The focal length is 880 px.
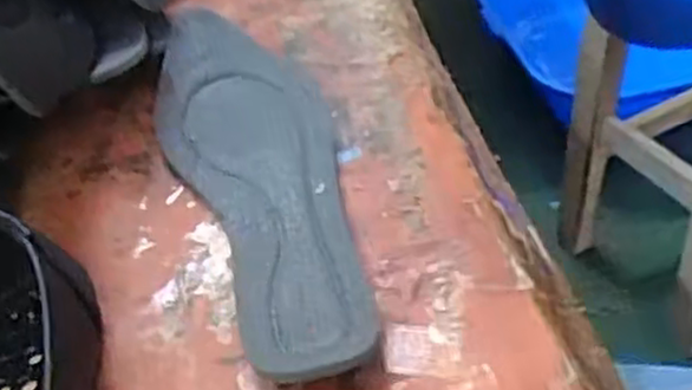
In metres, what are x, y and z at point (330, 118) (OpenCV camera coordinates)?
(-0.008, -0.040, 0.457)

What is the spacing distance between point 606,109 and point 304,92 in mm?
648

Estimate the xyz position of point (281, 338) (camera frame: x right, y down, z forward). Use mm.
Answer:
(-25, 57, 345)

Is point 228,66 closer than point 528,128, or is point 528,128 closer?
point 228,66

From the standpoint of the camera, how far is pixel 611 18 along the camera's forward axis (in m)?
0.762

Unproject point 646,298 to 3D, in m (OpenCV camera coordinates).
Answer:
(0.410, 0.141, 1.206)

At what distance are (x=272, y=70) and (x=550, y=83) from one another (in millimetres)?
1069

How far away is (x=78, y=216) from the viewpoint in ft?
1.403

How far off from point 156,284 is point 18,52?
0.442ft

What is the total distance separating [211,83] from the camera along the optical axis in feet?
1.556

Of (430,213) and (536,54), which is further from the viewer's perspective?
(536,54)

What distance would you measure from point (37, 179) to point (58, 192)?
0.013 meters

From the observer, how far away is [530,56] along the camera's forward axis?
58.60 inches

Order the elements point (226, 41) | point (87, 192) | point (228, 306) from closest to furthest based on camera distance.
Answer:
point (228, 306) < point (87, 192) < point (226, 41)

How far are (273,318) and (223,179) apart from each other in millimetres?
101

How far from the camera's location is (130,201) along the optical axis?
433 mm

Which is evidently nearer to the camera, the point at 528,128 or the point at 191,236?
the point at 191,236

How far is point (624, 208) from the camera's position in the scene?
1.218m

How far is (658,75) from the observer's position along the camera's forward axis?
3.860 ft

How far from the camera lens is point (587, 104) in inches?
41.54

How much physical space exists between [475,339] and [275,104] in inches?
6.86

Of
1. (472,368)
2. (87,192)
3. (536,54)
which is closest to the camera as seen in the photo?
(472,368)

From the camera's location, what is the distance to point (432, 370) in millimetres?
346
